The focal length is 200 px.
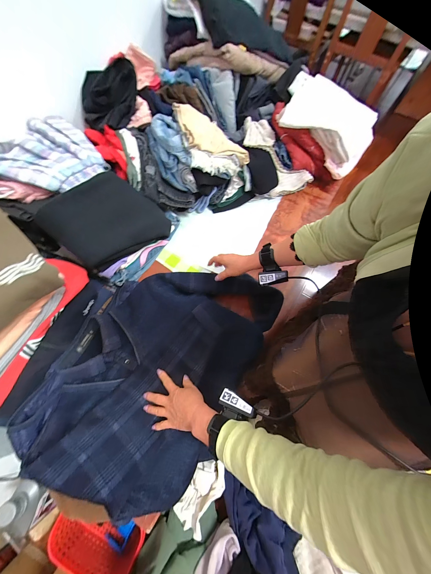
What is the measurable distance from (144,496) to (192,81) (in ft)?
3.823

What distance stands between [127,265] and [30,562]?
91.3cm

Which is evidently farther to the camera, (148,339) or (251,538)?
(251,538)

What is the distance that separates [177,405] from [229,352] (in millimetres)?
191

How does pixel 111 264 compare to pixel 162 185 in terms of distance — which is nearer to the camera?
pixel 111 264

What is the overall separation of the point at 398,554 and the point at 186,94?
1.049m

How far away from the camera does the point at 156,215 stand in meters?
0.608

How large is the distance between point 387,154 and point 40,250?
226.3cm

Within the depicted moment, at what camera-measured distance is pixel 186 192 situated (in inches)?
26.86

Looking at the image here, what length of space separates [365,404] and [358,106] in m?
1.135

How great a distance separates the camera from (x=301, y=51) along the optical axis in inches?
49.87

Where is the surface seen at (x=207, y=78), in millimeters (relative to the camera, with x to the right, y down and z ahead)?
(-29, -724, 707)

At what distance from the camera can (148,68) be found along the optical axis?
2.455 feet

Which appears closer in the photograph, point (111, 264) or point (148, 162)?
point (111, 264)

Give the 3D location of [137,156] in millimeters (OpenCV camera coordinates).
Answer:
(-235, -395, 617)

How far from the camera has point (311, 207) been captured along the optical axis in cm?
80.9

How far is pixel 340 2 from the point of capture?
42.04 inches

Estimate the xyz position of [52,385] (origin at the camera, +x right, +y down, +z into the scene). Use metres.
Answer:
(-0.393, 0.239, 0.492)

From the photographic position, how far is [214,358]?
532 millimetres

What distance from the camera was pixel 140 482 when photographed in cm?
42.6

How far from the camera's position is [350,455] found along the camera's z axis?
1.196ft
